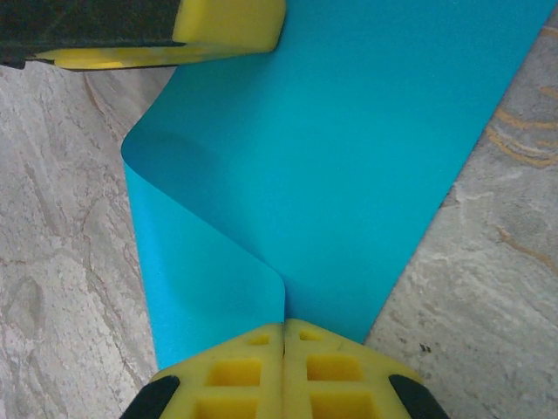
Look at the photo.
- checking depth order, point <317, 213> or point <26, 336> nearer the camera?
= point <317, 213>
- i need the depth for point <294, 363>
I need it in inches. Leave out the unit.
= 2.7
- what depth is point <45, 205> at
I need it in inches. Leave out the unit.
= 6.3
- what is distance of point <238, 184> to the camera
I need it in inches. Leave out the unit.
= 4.2
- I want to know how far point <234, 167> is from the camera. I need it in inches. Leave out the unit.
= 4.2
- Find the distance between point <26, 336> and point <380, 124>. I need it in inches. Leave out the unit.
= 7.4
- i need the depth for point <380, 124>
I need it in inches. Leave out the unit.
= 3.4
